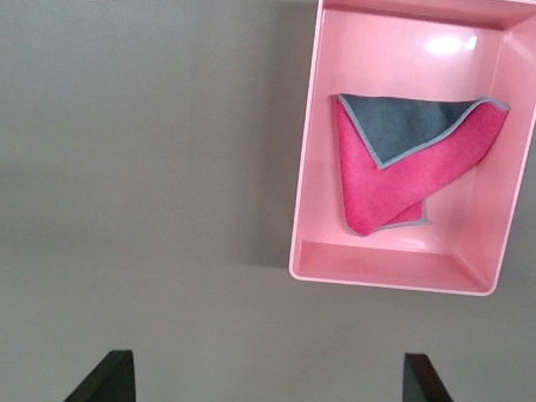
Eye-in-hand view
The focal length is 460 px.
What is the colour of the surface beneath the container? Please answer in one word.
Grey
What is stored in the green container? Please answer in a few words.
The container is pink, not green.
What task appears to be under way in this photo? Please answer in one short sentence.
A gripper appears to be about to handle a cloth lying in a container.
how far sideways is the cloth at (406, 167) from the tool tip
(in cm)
14 to the right
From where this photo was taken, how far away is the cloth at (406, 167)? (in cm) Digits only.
57
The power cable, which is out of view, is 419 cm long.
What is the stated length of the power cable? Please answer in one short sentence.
The power cable is 419 cm long.
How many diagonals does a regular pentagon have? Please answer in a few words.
Five diagonals
